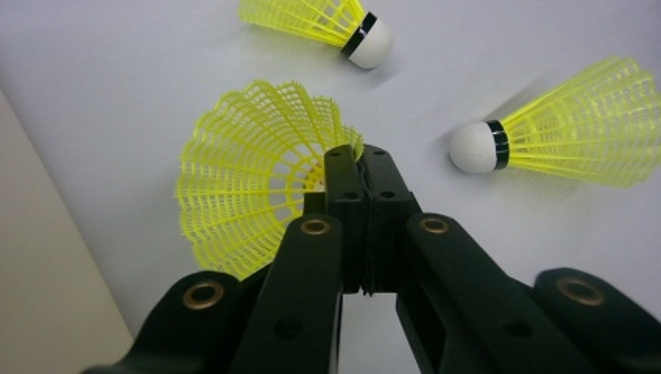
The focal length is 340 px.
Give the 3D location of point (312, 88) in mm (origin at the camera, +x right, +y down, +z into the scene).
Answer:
(-10, -57, 196)

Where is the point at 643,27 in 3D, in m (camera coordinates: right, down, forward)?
(0.225, -0.115, 0.243)

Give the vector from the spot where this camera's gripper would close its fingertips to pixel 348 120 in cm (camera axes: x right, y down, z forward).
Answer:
(0.5, -3.3, 8.4)

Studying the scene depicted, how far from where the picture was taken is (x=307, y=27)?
0.600 feet

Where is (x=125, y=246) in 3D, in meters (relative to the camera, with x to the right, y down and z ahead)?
(-0.095, 0.028, 0.156)

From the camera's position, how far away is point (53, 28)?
190 millimetres

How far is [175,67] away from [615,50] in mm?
289

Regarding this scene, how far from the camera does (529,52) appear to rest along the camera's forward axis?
224 mm

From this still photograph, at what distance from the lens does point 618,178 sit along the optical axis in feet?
0.522

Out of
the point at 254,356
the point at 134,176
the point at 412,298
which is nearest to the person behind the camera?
the point at 254,356

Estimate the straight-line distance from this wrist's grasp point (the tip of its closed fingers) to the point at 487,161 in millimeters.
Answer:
96

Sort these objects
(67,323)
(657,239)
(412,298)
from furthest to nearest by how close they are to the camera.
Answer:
1. (657,239)
2. (67,323)
3. (412,298)

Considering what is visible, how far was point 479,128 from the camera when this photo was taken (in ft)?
0.557

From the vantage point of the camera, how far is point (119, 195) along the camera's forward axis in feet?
0.536

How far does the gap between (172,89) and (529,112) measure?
0.616 ft

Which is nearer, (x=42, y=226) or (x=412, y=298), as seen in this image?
(x=412, y=298)

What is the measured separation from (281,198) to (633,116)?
0.161 metres

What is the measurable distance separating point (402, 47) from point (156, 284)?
192 mm

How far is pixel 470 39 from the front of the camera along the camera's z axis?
8.73 inches

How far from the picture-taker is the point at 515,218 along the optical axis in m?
0.183

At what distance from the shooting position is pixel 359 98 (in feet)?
0.647

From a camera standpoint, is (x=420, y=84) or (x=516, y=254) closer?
(x=516, y=254)

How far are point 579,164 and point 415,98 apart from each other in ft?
0.295

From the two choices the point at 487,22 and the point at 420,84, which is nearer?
the point at 420,84

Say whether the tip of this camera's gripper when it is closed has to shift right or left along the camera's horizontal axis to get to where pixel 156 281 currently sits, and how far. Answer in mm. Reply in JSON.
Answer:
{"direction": "left", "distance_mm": 84}

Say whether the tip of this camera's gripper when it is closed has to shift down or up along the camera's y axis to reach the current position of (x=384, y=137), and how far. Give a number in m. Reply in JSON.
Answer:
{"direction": "up", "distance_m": 0.023}

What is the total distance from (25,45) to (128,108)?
69mm
